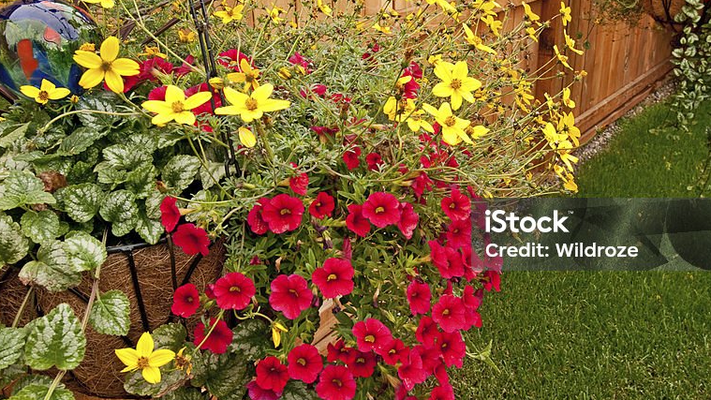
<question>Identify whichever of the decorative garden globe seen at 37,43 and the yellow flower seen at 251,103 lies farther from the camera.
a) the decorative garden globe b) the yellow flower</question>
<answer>a</answer>
